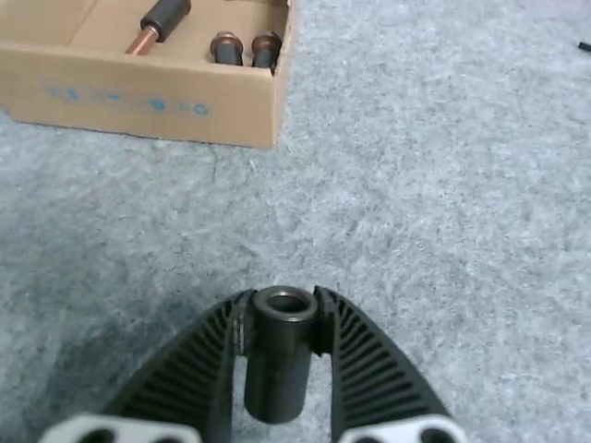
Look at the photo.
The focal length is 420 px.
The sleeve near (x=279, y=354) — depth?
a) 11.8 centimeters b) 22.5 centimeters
a
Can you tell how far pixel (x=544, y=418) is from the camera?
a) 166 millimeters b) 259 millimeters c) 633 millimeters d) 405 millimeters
a
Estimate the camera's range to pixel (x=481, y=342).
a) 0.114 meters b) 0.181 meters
b
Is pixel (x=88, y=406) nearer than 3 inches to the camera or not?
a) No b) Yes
a
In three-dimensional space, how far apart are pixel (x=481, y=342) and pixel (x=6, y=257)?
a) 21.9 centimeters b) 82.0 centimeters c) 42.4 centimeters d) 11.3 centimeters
a
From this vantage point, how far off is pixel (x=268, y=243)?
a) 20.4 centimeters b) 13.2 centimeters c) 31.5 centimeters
a
